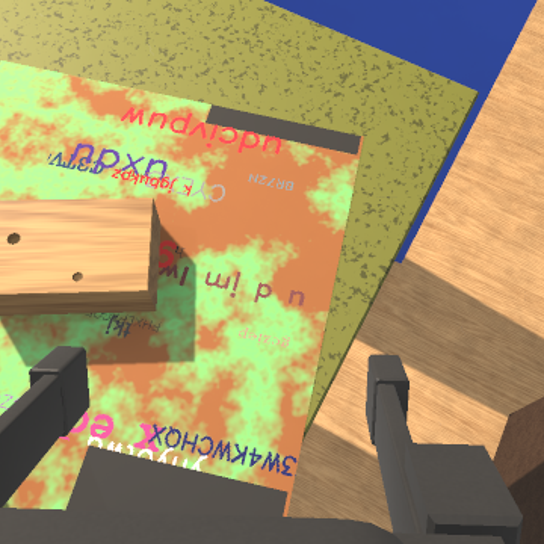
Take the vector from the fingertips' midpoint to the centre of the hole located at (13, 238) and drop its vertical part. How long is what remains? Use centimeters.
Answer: about 21 centimetres
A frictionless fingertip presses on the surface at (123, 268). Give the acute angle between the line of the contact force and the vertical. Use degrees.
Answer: about 0°
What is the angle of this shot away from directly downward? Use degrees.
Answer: about 25°
